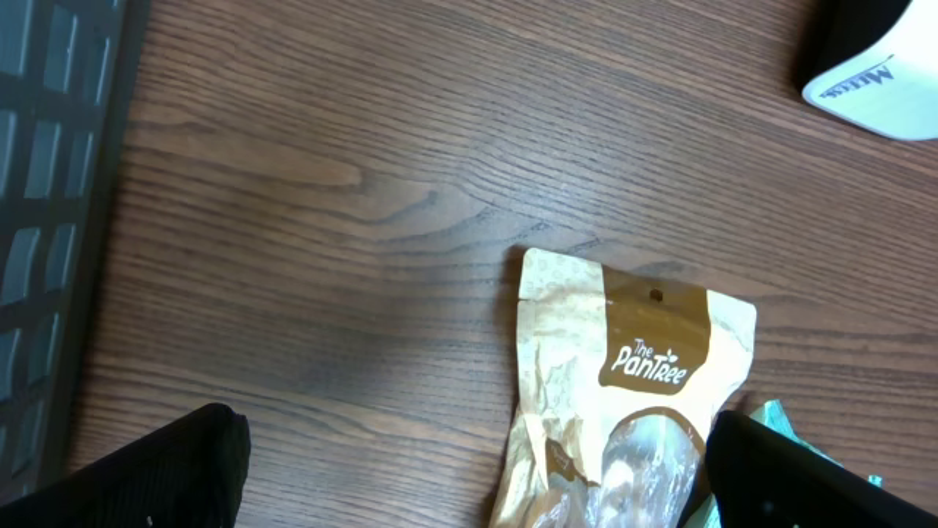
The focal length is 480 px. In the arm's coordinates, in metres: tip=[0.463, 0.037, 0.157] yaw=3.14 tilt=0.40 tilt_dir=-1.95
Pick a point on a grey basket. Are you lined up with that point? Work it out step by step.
Grey basket: at (69, 38)
Where the gripper would land: (422, 301)
Error right in the picture ≈ -0.122 m
Error up in the picture ≈ 0.103 m
Picture right, in the arm's axes = (cos(yaw), sin(yaw)) = (cos(3.14), sin(3.14)) = (-1.000, 0.002)
Picture up, in the arm's axes = (-sin(yaw), cos(yaw)) = (-0.002, -1.000)
Move = error right × picture right + error up × picture up = -0.122 × (-1.000, 0.002) + 0.103 × (-0.002, -1.000) = (0.122, -0.103) m
Target = tip + move = (0.463, 0.037) + (0.122, -0.103) = (0.585, -0.066) m
Length of the move = √(0.122² + (-0.103)²) = 0.160 m
Lined up (within 0.02 m)? 0.160 ≥ 0.02, so no
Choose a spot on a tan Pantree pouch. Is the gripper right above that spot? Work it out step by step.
Tan Pantree pouch: at (636, 343)
Where the gripper would land: (422, 301)
Error right in the picture ≈ 0.103 m
Error up in the picture ≈ -0.017 m
Picture right, in the arm's axes = (cos(yaw), sin(yaw)) = (cos(3.14), sin(3.14)) = (-1.000, 0.002)
Picture up, in the arm's axes = (-sin(yaw), cos(yaw)) = (-0.002, -1.000)
Move = error right × picture right + error up × picture up = 0.103 × (-1.000, 0.002) + (-0.017) × (-0.002, -1.000) = (-0.103, 0.017) m
Target = tip + move = (0.463, 0.037) + (-0.103, 0.017) = (0.360, 0.054) m
Length of the move = √((-0.103)² + 0.017²) = 0.104 m
Lined up (within 0.02 m)? 0.104 ≥ 0.02, so no
